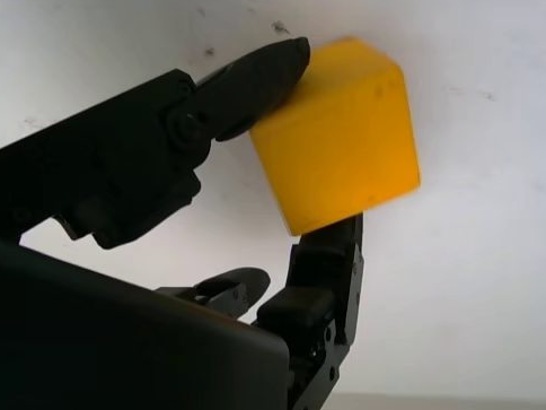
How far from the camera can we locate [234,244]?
30.5cm

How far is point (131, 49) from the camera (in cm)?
18.3

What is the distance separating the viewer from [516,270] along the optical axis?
0.324 metres

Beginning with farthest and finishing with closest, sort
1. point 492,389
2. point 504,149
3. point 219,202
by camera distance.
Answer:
point 492,389
point 219,202
point 504,149

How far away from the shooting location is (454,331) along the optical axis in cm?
42.0

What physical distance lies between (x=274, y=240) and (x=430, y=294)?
148mm

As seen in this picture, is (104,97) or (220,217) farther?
(220,217)

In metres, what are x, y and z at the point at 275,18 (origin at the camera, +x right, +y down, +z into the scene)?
(0.001, -0.070, 0.172)

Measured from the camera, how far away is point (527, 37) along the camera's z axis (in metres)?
0.178

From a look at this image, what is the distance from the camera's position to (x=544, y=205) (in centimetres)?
26.3

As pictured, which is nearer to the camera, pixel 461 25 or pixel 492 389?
pixel 461 25

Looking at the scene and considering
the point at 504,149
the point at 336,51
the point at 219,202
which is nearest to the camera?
the point at 336,51

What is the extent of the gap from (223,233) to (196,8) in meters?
0.155

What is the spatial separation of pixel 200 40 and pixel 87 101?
0.214 ft

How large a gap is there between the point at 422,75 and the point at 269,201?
0.365 ft

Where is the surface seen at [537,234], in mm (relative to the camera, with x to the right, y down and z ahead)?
(167, 19, 287)

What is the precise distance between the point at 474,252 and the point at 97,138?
0.940ft

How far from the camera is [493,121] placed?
212 mm

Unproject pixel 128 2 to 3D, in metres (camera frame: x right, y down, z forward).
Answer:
(-0.055, -0.076, 0.167)

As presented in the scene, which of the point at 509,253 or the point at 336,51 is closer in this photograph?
the point at 336,51

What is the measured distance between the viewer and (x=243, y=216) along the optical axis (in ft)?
0.913

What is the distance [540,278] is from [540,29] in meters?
0.220

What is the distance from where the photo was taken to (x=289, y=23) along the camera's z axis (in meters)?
0.173
